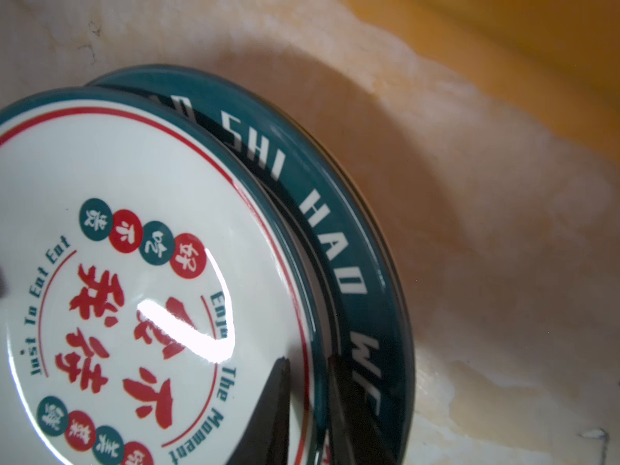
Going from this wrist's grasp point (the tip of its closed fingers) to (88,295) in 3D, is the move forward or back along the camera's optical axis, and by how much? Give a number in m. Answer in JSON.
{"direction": "forward", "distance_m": 0.020}

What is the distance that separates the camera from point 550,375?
87mm

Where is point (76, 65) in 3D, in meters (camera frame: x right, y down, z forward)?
(-0.125, -0.084, 0.135)

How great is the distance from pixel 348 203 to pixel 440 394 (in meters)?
0.082

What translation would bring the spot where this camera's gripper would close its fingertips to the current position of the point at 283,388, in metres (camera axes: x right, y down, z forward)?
(-0.006, -0.004, -0.019)

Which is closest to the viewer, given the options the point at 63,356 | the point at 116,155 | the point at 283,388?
the point at 283,388

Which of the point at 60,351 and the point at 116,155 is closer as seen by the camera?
the point at 116,155

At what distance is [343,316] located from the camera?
7.9 centimetres

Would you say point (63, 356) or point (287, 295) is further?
point (63, 356)

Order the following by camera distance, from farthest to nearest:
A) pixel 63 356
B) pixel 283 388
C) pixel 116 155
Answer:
pixel 63 356
pixel 116 155
pixel 283 388

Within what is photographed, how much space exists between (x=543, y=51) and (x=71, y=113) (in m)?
0.157

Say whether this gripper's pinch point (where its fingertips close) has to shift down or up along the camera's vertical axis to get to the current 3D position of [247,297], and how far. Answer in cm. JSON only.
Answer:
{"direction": "up", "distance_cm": 2.5}

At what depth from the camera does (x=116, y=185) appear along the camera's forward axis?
102 millimetres

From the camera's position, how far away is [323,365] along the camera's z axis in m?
0.081

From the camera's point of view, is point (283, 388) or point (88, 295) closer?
point (283, 388)

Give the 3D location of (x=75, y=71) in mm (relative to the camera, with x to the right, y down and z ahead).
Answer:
(-126, -81, 136)

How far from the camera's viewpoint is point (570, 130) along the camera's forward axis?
73mm

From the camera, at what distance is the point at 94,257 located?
11.3cm

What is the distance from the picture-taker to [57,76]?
0.462 feet

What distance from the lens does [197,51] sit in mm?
110

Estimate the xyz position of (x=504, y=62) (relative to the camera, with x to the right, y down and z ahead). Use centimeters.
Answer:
(5.7, -4.7, 7.5)

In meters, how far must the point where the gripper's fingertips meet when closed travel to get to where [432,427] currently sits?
0.055

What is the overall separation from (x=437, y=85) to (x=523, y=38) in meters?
0.023

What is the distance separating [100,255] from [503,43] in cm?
16.3

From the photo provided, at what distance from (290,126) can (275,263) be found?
0.126ft

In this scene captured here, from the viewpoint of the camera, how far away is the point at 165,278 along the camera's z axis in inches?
4.13

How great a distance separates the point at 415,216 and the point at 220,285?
0.075m
